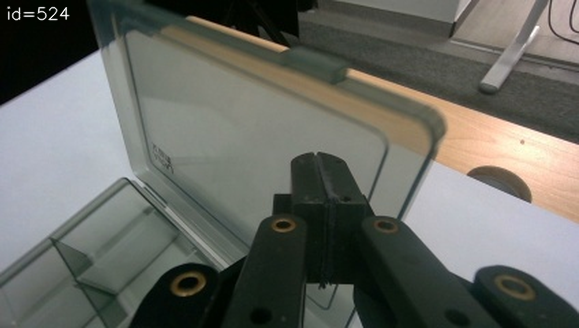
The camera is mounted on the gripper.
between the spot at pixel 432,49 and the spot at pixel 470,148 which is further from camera spot at pixel 432,49
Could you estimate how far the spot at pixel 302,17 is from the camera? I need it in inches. 67.9
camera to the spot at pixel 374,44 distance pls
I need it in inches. 58.0
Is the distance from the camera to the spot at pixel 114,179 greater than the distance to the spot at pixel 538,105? No
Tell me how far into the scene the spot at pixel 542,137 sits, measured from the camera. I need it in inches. 10.9
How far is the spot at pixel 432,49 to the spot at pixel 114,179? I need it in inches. 58.7
